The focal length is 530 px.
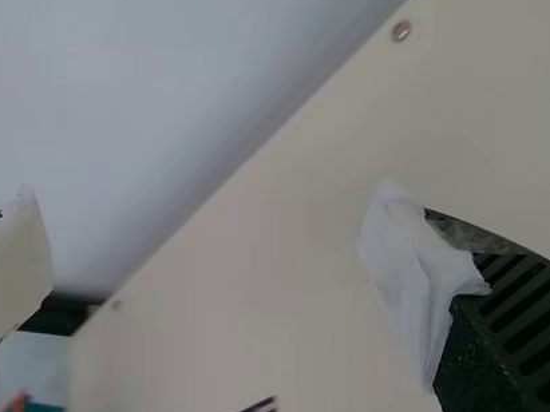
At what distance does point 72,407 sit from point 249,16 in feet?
1.694

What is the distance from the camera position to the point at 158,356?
1.629 feet

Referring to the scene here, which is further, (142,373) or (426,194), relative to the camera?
(142,373)

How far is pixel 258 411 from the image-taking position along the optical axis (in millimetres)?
369

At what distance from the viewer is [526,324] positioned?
0.259 feet

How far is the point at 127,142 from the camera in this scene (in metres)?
0.486

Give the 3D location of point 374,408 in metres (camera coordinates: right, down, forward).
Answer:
(0.055, 0.114, 0.296)

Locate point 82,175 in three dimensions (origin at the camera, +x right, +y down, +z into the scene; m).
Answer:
(-0.192, -0.030, 0.514)

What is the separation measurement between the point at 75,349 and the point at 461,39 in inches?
23.14

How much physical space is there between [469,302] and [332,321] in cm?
25.5

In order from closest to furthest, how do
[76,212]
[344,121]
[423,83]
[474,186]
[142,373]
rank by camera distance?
[474,186], [423,83], [344,121], [142,373], [76,212]

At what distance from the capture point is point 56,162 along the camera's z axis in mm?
493

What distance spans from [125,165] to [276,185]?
17.9cm

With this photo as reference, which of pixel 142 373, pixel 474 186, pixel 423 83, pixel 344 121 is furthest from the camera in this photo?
pixel 142 373

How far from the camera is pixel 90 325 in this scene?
649 mm

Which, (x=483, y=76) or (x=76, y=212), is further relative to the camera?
(x=76, y=212)

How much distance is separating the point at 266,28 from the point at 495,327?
36.7 centimetres

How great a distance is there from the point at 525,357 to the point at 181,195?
1.654 ft

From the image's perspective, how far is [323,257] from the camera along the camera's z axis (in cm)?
35.5

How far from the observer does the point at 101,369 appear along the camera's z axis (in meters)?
0.593

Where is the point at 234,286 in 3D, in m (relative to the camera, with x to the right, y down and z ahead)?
(-0.033, 0.066, 0.424)

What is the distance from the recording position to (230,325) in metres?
0.417

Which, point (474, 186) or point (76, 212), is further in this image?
point (76, 212)
